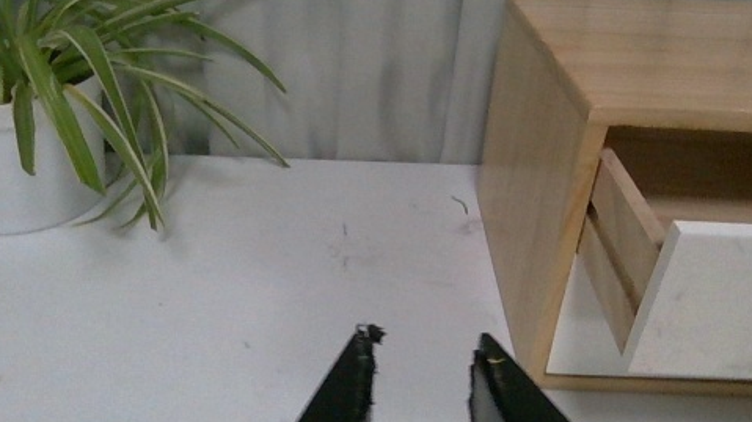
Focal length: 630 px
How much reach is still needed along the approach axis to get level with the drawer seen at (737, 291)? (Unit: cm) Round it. Around 12 centimeters to go.
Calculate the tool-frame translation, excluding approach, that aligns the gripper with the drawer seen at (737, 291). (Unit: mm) Move the gripper 146 millimeters right and 90 millimeters down.
